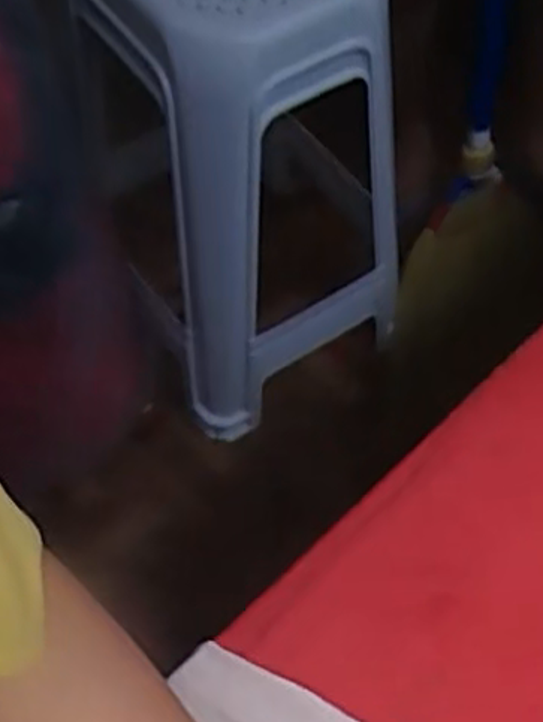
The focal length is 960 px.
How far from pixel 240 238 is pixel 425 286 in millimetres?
456

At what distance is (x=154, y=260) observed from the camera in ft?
5.471

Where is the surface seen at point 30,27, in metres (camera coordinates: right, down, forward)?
(-0.261, -0.360, 1.090)

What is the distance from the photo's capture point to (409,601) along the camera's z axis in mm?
434

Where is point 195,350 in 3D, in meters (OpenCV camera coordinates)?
(-0.109, -0.014, 1.402)

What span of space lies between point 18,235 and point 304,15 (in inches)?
14.70

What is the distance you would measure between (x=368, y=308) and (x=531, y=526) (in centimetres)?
100.8

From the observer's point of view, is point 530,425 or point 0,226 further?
point 0,226

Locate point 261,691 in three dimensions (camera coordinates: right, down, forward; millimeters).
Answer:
(-5, 143, 408)

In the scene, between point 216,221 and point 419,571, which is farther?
point 216,221

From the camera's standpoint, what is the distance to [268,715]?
1.316 ft

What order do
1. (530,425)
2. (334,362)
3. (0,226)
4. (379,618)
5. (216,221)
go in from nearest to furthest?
(379,618), (530,425), (0,226), (216,221), (334,362)

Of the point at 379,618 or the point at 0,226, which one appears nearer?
the point at 379,618

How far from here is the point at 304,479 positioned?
58.95 inches

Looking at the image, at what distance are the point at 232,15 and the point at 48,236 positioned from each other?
0.949ft

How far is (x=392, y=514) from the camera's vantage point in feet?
1.510

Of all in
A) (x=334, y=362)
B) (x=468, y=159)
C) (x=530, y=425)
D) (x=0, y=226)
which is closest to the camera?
(x=530, y=425)

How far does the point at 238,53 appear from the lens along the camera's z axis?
1.030 metres

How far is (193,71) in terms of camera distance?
1080 mm

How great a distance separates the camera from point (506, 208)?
1582 millimetres

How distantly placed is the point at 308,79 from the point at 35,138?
0.297 meters

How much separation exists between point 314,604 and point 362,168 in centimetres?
115.1

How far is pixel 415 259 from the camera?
158.9cm
